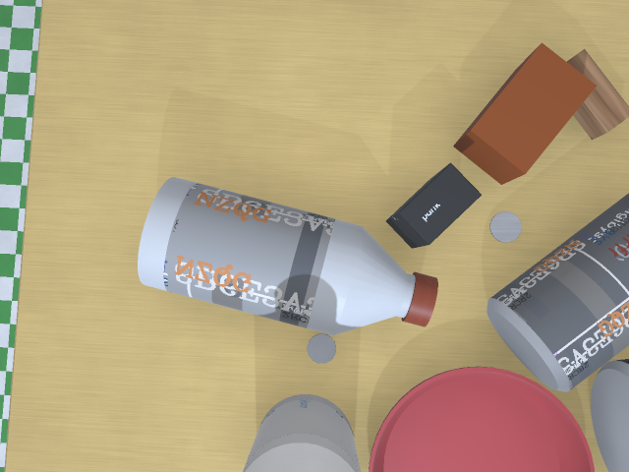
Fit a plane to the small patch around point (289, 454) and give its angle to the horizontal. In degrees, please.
around 57°
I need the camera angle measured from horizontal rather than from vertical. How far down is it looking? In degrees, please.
around 87°
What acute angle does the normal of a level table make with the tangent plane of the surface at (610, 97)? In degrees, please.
around 90°
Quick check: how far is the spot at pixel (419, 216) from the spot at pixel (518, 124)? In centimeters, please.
around 8.5 cm
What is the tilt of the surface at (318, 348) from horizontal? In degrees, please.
around 0°
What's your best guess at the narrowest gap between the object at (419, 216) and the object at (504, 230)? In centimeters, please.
around 2.5 cm
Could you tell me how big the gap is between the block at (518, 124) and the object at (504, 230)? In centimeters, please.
around 1.8 cm
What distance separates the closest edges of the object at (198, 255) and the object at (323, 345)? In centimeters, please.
around 1.6 cm
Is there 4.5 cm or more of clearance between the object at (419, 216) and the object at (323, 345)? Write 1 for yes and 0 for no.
1
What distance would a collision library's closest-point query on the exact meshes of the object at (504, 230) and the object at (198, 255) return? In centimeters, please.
around 5.8 cm
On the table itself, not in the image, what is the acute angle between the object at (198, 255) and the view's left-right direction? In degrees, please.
around 15°
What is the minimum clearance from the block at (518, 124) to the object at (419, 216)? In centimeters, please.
around 2.7 cm
